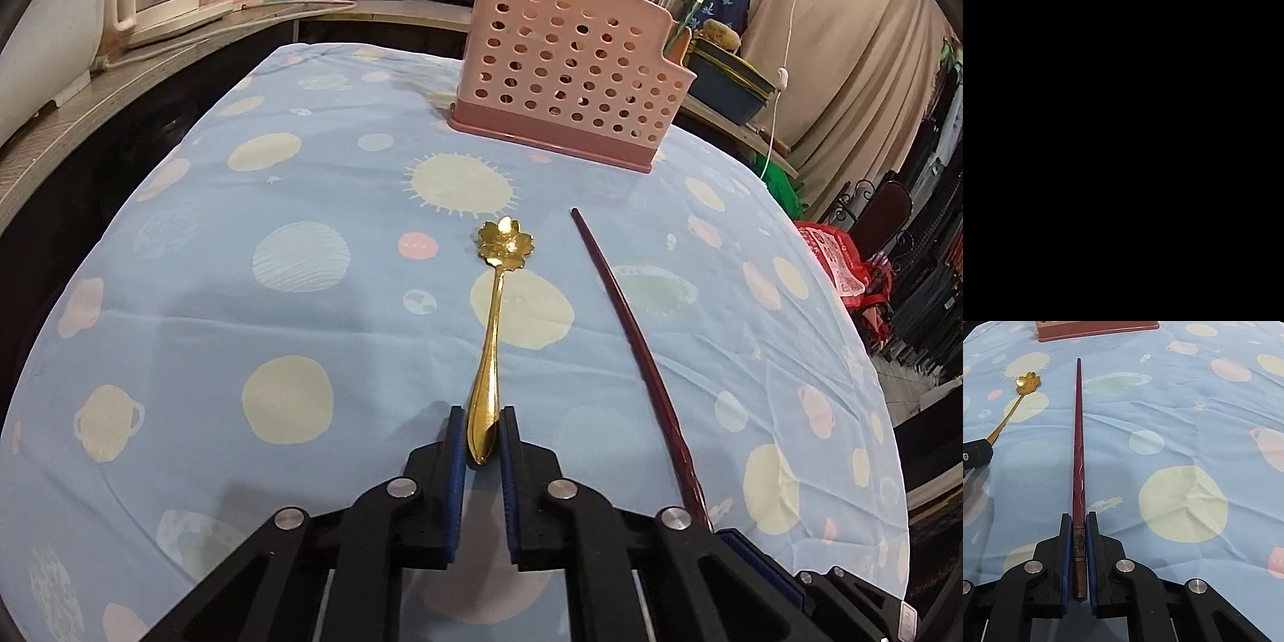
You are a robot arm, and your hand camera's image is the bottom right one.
Q1. the depth at the surface at (1071, 381)? Use millimeters. Return JSON.
A1. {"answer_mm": 213}

Q2. camera to the surface at (1256, 373) distance pls
Use millimeters. Return JSON.
A2. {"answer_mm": 208}

Q3. What's the distance between the dark red chopstick at (1078, 452) and the surface at (1155, 502)? Use millimeters. Return JSON.
A3. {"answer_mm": 61}

Q4. How far off is the dark red chopstick at (1078, 452) from whoever took this picture? Use millimeters. Return JSON.
A4. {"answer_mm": 153}

